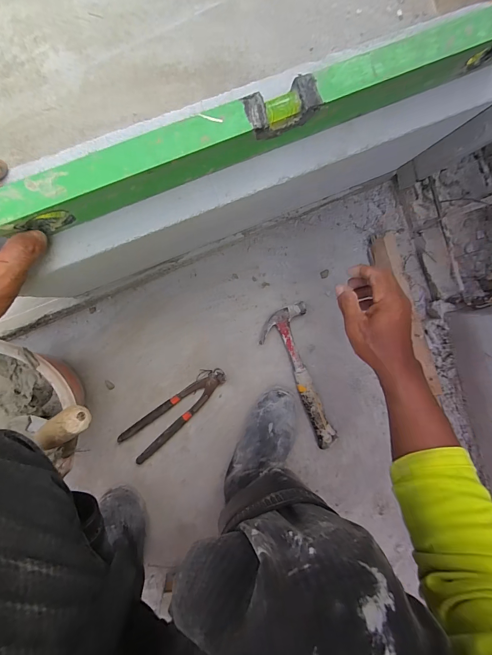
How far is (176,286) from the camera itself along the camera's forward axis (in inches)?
21.26

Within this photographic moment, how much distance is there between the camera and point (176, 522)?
22.69 inches

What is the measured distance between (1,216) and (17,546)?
26.6 centimetres

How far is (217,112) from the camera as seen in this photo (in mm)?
246

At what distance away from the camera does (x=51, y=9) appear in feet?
1.559

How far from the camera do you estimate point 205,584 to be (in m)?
0.192

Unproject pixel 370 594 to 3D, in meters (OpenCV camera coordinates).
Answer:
(0.065, 0.139, 0.159)

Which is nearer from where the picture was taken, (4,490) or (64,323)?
(4,490)

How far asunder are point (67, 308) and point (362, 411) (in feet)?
1.896

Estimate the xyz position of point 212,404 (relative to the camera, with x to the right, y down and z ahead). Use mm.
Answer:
(-64, 146, 574)

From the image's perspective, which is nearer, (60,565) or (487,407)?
(60,565)

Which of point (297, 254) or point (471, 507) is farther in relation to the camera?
point (297, 254)

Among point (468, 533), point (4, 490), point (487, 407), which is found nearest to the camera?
point (4, 490)

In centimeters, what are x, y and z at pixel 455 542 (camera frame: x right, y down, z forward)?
(19.2, 19.8, 28.1)

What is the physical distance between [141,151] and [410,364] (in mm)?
339

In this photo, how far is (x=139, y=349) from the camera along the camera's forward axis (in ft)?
1.788

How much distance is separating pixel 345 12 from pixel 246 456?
807 millimetres

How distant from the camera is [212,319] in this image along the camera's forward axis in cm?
56.0

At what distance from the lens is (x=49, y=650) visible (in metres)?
0.250

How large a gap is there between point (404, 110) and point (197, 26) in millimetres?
413

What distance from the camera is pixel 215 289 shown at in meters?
0.554

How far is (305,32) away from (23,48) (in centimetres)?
46.7

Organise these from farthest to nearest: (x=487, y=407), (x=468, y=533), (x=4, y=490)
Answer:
(x=487, y=407), (x=468, y=533), (x=4, y=490)
